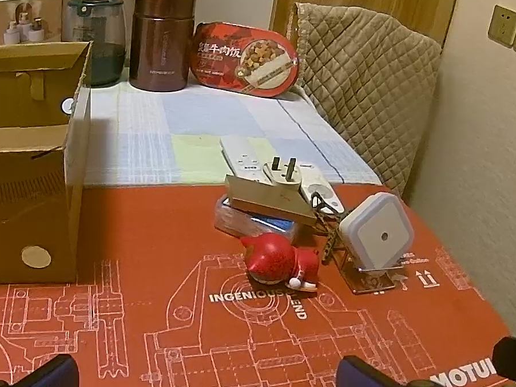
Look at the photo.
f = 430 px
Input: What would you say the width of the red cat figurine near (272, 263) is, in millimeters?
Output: ~43 millimeters
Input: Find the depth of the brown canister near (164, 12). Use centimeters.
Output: ~65.1 centimeters
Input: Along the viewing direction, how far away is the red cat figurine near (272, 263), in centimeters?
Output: ~36.1 centimeters
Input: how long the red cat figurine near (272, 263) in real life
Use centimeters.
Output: ~6.8 centimeters
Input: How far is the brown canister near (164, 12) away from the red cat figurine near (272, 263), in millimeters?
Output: ~531 millimeters
